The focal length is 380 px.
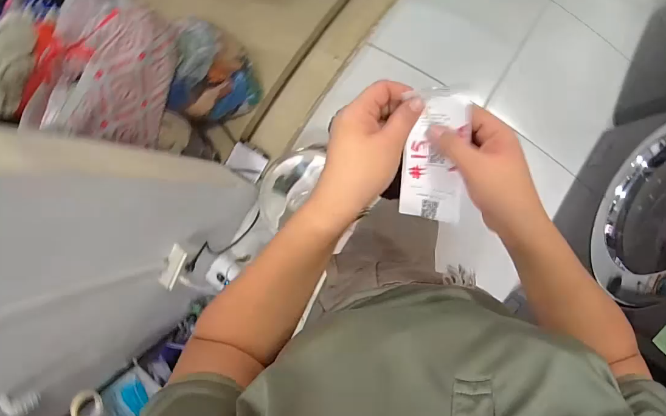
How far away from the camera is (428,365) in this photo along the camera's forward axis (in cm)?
21.5

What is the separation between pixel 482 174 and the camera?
10.51 inches

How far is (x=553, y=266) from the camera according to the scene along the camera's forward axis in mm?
248

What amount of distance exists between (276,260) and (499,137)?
201 mm

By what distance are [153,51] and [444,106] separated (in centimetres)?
82.1

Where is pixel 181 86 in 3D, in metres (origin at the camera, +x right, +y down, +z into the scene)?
(-0.447, -0.366, 0.999)

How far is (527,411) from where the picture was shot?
0.588ft

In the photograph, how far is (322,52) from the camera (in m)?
1.213

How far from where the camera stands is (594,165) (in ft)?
3.287

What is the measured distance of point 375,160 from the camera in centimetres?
28.5

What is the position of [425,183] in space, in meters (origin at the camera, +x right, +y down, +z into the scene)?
(0.080, -0.022, 0.319)

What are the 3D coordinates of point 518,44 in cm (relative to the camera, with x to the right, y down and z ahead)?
(63.9, -61.4, 113.8)

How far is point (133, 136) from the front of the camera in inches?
33.64

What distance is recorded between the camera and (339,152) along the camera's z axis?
287 mm
